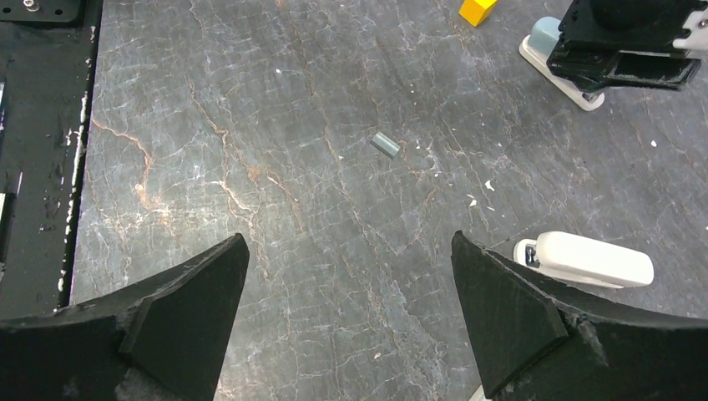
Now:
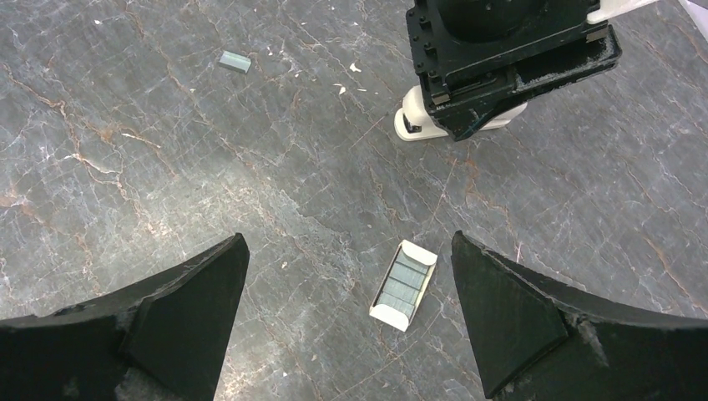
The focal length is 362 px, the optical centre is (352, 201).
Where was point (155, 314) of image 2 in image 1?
on the gripper
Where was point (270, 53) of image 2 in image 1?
[417, 147]
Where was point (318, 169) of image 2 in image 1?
[433, 271]
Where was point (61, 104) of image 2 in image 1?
[225, 132]
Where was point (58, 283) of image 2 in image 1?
hidden
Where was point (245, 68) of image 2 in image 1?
[393, 153]
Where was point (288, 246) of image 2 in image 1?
[385, 338]
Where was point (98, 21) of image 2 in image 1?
[278, 70]
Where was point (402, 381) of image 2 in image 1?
out of view
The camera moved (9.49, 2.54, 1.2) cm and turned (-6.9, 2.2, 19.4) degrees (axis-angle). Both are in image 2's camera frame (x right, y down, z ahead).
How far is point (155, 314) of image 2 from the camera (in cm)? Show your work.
In image 1: it moves with the camera, so can't triangulate
Depth ≈ 8.0 cm
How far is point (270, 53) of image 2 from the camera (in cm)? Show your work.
In image 1: (417, 147)
Lens distortion: small
With the camera's turn undone = (417, 147) rotated by (6.9, -2.2, -19.4) degrees = (375, 86)
Disparity in x = 375 - 270 = 105 px
Pixels from centre = 375 - 352 = 23 px
Depth = (focal length * move right - pixels from centre * move ahead) / disparity = (362 * 9.49 - 23 * 1.2) / 105 = (3435.38 - 27.6) / 105 = 3407.78 / 105 = 32.5 cm
